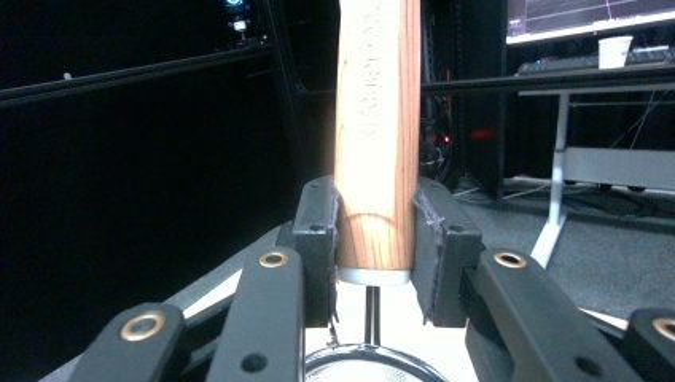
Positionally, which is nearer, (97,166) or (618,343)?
(618,343)

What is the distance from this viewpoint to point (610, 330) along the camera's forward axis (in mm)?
63

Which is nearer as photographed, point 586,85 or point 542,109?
point 586,85

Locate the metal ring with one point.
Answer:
[363, 365]

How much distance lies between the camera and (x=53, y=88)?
0.857m

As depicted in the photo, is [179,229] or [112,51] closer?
[112,51]

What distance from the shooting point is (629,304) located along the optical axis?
1089 millimetres

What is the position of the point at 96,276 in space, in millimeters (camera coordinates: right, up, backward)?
(-685, -244, -977)

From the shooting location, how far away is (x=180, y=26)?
43.78 inches

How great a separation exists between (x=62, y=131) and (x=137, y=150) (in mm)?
185

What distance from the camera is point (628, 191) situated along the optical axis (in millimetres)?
1619

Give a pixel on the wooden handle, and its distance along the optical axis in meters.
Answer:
(378, 120), 0.094 meters

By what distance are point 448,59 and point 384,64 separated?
193.6 cm

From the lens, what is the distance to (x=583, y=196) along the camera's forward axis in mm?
1674

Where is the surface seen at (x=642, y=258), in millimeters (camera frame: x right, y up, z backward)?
(1125, -251, -1265)

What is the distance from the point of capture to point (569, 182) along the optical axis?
174.3cm

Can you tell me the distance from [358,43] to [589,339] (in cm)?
8.3

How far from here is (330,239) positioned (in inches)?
3.01

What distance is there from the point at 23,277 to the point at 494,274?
3.771 ft
